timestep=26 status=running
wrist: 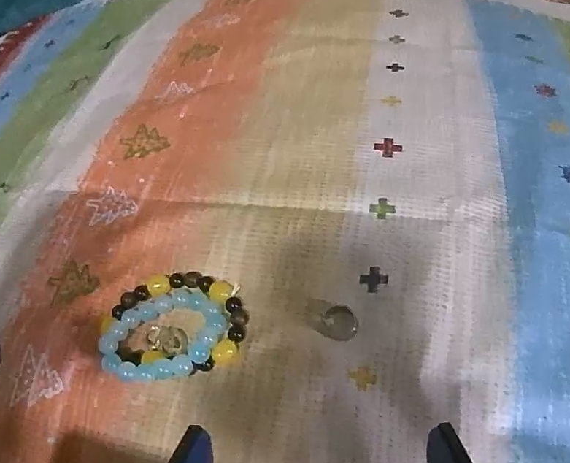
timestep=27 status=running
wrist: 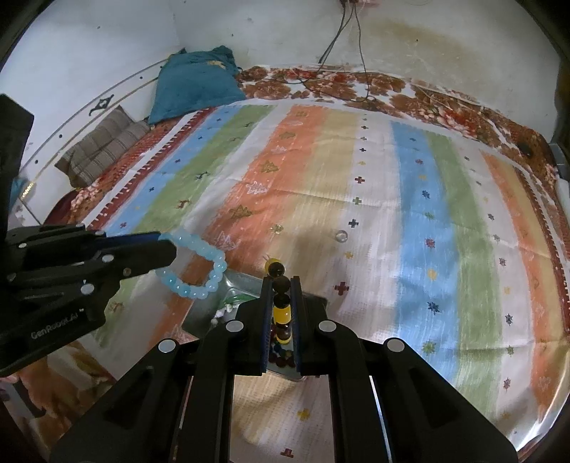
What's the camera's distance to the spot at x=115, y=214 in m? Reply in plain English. Roughly 0.418 m from the viewpoint.
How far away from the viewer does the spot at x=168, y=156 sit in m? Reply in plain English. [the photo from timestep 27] Somewhere near 0.541 m.
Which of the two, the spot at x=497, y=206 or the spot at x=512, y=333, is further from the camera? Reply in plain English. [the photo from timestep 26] The spot at x=497, y=206 is the more distant one.
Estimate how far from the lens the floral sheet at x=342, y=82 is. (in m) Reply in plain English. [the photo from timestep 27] 0.719 m or so.
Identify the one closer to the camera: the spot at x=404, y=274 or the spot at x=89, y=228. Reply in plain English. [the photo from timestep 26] Closer: the spot at x=404, y=274
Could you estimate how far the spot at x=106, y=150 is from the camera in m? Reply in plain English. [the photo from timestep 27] Close to 0.557 m.
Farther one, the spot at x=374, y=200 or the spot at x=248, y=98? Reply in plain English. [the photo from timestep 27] The spot at x=248, y=98 is further away.
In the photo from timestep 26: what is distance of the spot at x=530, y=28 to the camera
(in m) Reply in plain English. Depth: 0.443 m.
